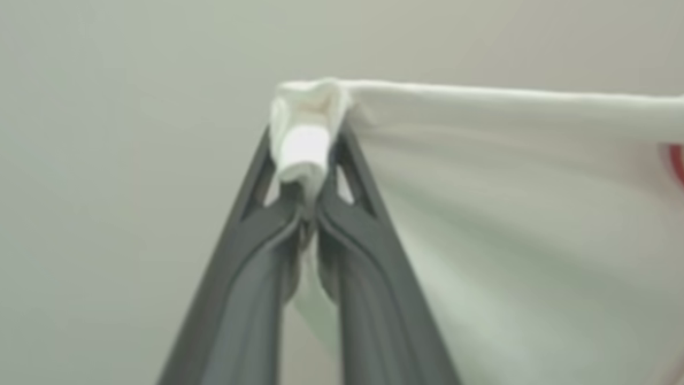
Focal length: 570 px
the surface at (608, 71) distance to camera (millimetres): 368
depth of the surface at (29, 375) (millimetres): 414
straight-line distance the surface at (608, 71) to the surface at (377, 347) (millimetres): 357
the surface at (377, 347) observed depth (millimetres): 68
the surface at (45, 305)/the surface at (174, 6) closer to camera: surface at (174, 6)
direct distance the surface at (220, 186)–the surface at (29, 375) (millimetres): 205
